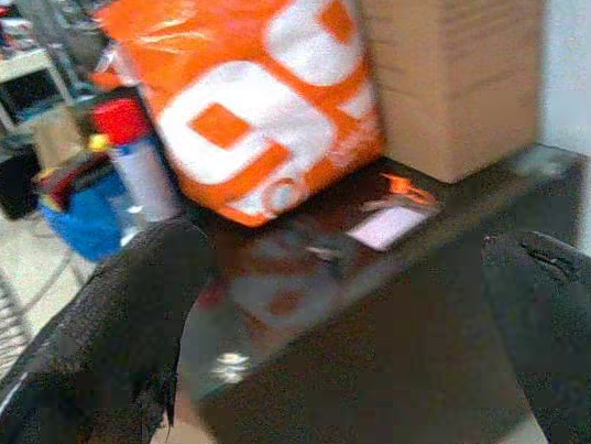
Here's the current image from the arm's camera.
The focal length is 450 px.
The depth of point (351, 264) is 51 centimetres.
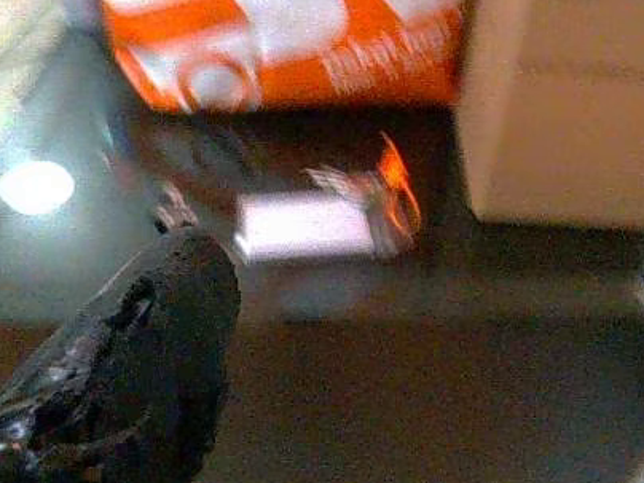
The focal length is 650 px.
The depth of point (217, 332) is 10 centimetres.
